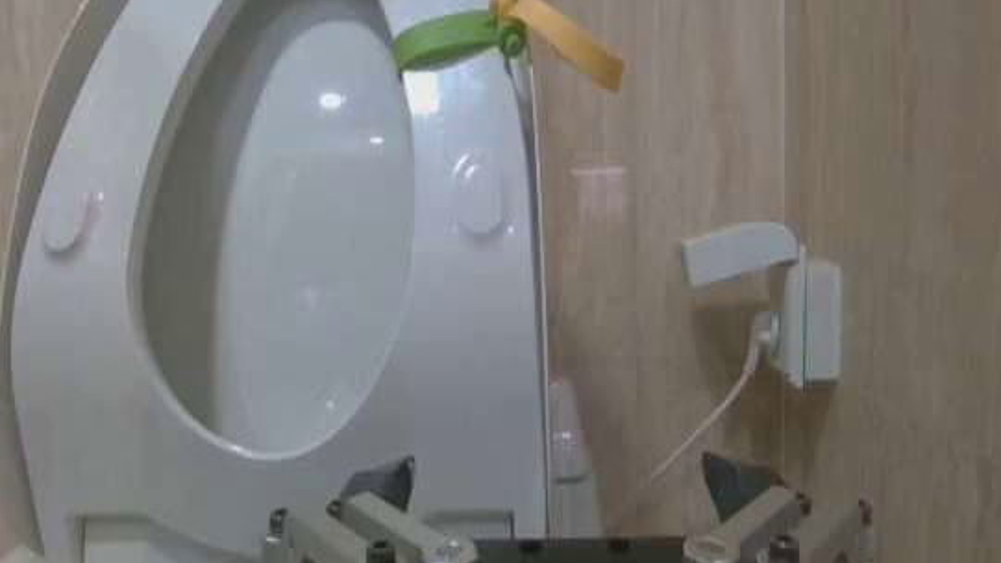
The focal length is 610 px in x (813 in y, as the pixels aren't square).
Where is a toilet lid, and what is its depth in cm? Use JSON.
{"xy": [276, 282], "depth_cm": 49.5}
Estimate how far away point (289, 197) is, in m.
0.501
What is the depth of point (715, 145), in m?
0.772
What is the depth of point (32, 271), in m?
0.425
